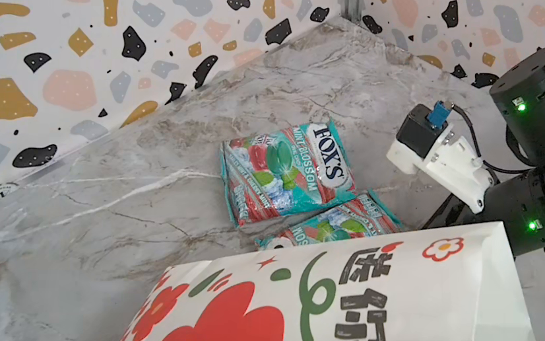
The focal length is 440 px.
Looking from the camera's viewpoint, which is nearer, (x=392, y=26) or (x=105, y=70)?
(x=105, y=70)

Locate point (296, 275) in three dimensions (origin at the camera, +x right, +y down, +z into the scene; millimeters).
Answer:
(14, 50, 224)

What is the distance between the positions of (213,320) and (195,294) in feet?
0.137

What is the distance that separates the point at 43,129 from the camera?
60.2 cm

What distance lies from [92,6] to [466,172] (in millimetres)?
465

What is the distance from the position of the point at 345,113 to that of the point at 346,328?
47.4 centimetres

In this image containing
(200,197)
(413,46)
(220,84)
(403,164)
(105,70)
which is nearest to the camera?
(403,164)

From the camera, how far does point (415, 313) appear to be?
158 mm

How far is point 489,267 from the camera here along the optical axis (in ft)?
0.527

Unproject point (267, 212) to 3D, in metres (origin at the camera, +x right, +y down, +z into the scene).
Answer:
(-0.002, 0.044, 0.485)

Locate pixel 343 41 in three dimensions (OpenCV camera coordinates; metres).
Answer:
(0.125, -0.202, 0.749)

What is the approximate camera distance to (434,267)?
166mm

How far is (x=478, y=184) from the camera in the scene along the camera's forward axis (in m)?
0.338

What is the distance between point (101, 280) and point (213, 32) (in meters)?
0.372

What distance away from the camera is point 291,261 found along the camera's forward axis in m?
0.239

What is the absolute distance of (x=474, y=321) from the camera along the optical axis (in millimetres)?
140

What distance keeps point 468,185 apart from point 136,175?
1.299 ft

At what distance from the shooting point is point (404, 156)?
359 millimetres

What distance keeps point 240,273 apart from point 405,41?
0.658 metres

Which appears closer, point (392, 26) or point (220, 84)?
point (220, 84)

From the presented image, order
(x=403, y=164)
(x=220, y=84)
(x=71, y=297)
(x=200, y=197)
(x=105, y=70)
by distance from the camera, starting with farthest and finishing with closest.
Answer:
(x=220, y=84)
(x=105, y=70)
(x=200, y=197)
(x=71, y=297)
(x=403, y=164)

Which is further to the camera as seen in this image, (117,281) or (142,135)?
(142,135)

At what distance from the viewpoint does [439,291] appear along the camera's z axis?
6.19 inches
